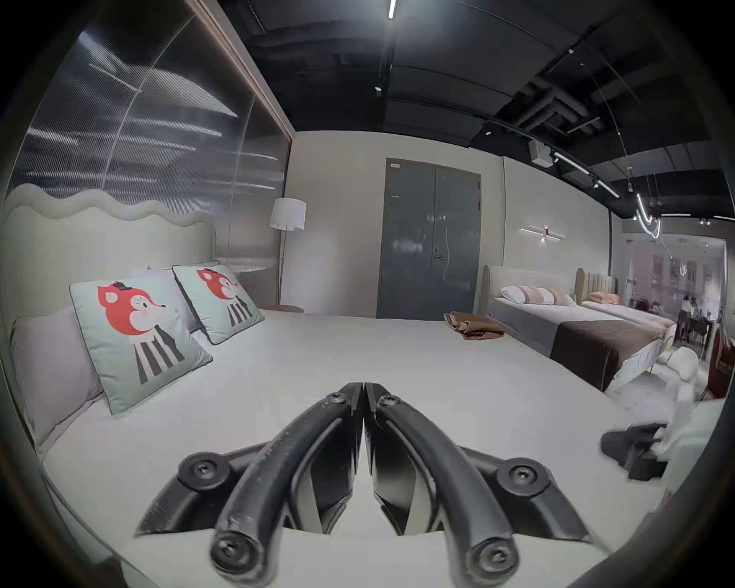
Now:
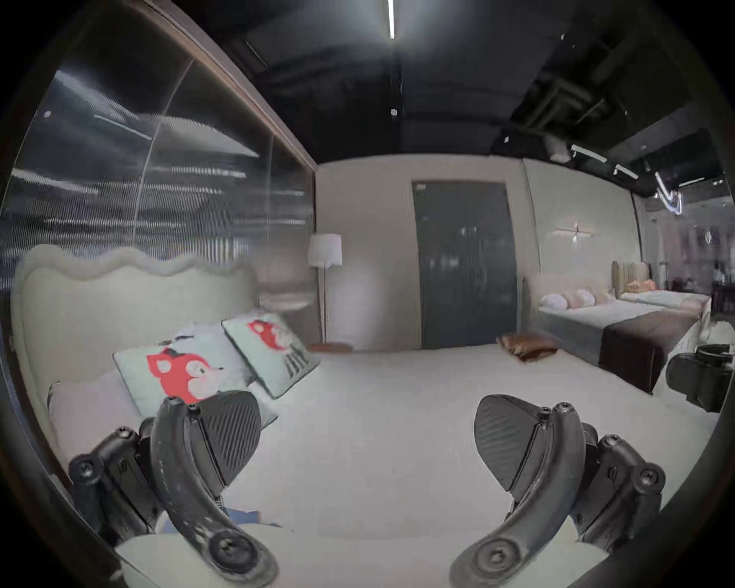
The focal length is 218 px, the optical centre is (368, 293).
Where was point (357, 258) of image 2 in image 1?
[321, 228]
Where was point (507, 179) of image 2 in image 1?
[483, 173]
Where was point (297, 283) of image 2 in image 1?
[259, 245]
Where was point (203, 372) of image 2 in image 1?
[145, 306]
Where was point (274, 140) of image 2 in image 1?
[255, 102]
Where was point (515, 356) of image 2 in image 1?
[459, 333]
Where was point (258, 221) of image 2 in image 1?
[226, 178]
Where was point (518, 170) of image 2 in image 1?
[497, 166]
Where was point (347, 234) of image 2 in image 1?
[313, 203]
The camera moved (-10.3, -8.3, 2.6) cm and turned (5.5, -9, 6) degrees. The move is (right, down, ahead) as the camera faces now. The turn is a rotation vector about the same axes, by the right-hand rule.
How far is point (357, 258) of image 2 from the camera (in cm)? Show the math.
Same point in image 1: (321, 228)
Lens distortion: small
With the camera's turn undone = (321, 228) rotated by (-5.5, 9, -6) degrees = (351, 255)
Shift in x = 351 - 357 = -6 px, too small to triangulate
Estimated depth ~ 286.5 cm
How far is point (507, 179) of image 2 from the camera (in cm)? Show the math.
Same point in image 1: (483, 173)
Lens distortion: too large to triangulate
Estimated depth ~ 253.6 cm
